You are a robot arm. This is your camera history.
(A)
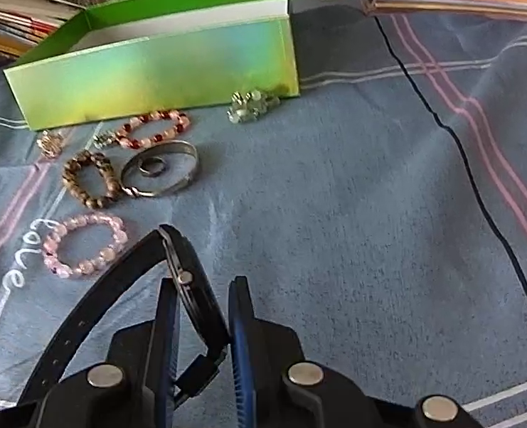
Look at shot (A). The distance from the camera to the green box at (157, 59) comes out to 34.7 cm.
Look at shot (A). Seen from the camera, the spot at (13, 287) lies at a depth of 23.9 cm.
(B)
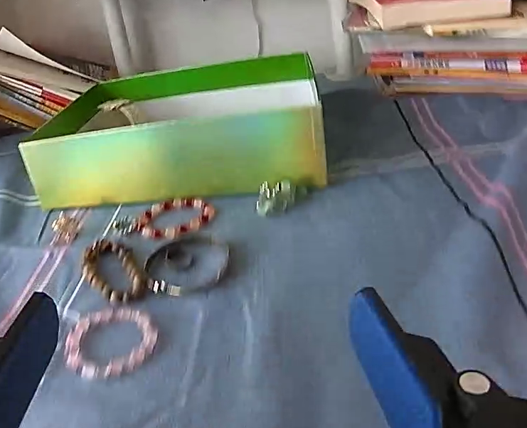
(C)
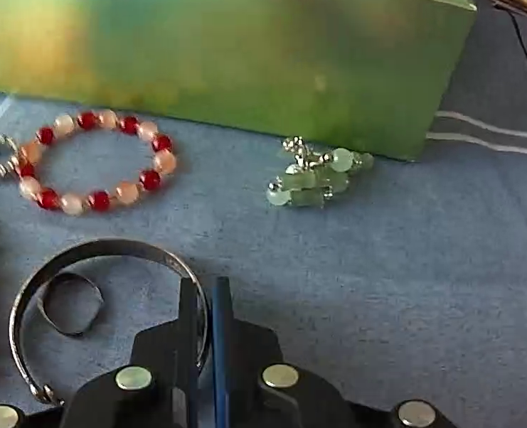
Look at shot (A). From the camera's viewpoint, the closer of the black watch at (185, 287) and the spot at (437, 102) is the black watch at (185, 287).
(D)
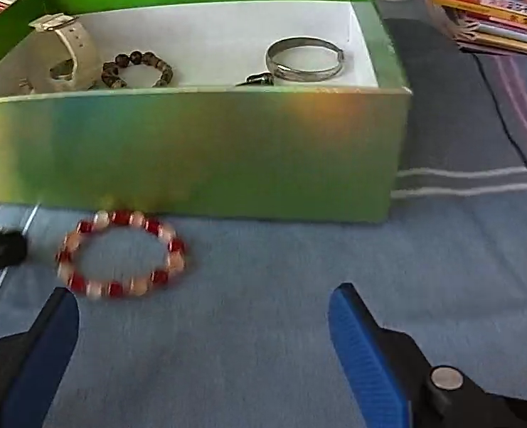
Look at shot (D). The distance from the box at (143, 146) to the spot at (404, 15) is 32.1 cm.
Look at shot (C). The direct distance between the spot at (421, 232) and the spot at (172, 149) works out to 10.2 cm.
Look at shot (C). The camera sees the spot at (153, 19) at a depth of 13.8 cm.
